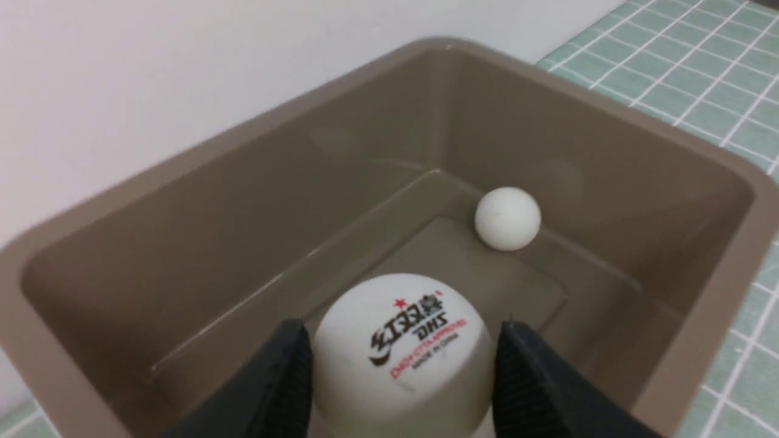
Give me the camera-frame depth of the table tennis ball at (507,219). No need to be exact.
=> About 35 cm
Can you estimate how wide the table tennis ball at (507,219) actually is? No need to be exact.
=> About 4 cm
